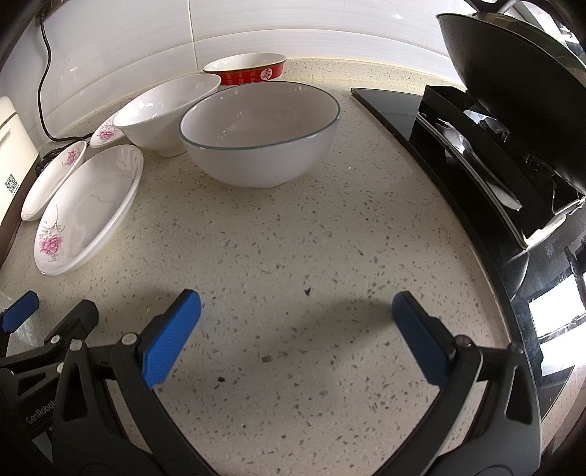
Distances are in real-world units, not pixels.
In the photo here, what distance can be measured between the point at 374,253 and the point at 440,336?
0.225 ft

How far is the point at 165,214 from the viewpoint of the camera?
0.14 meters

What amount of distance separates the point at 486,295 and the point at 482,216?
69mm

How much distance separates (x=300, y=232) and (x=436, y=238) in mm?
94

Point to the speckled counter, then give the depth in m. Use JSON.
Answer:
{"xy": [293, 238], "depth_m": 0.135}

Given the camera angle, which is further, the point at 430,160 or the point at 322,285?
the point at 430,160

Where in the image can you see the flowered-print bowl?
(108, 133)

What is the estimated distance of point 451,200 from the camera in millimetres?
153

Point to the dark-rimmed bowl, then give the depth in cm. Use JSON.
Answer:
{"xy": [260, 134], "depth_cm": 18.9}

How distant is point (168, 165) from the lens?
177 mm

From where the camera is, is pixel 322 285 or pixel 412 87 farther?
pixel 412 87

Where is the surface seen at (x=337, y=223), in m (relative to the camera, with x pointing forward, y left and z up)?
(0.142, -0.027, 0.008)

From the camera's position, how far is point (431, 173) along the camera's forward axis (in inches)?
6.69

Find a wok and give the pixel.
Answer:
(513, 94)

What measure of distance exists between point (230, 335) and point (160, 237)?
0.270 ft

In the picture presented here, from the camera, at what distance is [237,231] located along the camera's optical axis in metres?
0.14

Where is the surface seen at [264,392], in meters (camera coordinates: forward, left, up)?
(0.088, 0.015, -0.074)

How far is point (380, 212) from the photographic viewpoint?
0.485 ft

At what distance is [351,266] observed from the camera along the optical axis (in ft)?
0.41

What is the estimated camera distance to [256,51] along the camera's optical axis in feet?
0.86

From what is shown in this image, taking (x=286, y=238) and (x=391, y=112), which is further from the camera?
(x=391, y=112)
